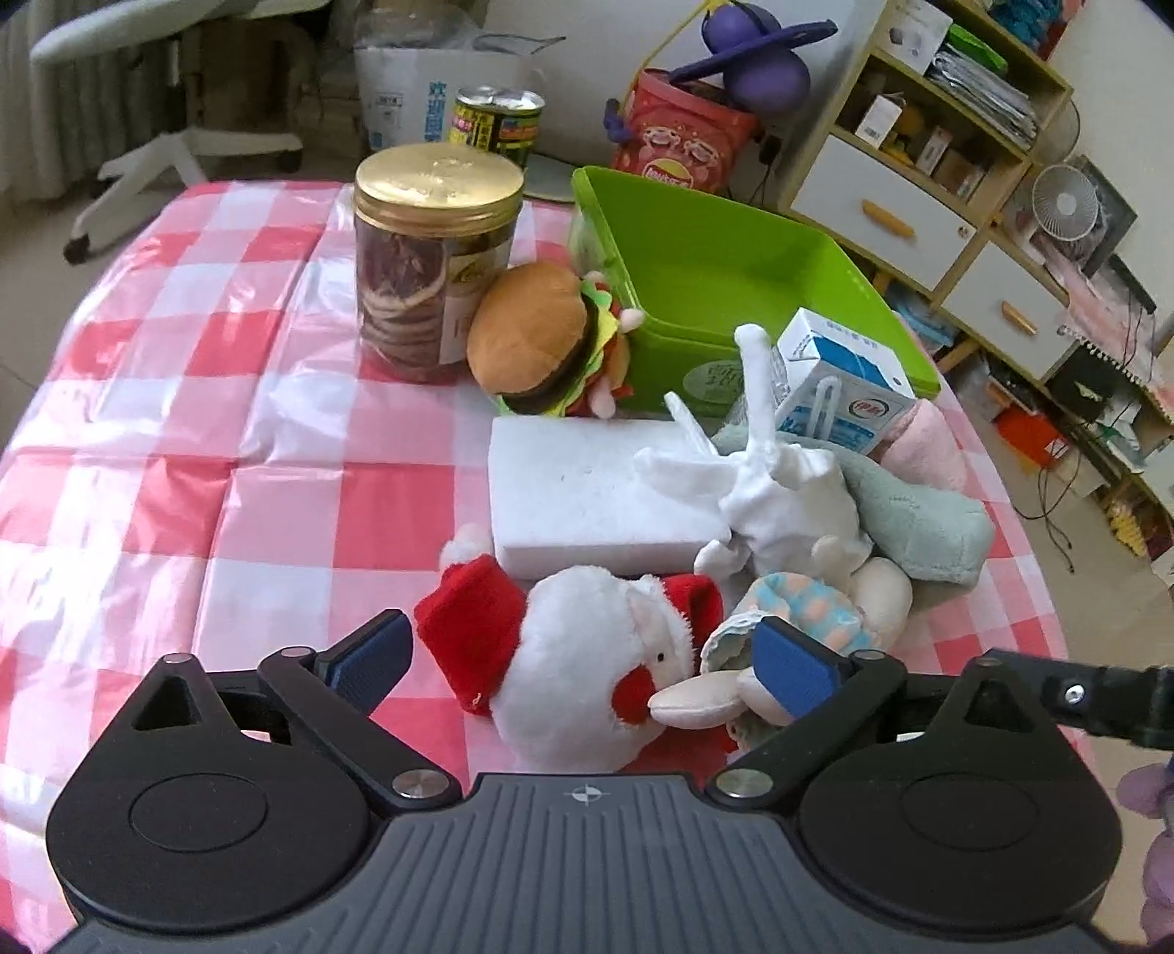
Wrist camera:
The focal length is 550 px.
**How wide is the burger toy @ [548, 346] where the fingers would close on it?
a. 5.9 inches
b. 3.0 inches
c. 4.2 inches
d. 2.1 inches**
b

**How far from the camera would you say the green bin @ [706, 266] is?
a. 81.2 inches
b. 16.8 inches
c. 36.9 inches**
b

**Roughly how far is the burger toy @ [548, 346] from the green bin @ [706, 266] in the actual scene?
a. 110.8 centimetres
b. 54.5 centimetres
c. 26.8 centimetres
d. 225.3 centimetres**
c

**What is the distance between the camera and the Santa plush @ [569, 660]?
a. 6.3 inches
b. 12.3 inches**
a

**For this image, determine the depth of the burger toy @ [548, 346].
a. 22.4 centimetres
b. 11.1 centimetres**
a

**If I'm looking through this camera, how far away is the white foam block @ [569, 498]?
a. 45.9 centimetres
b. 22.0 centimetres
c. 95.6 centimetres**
b

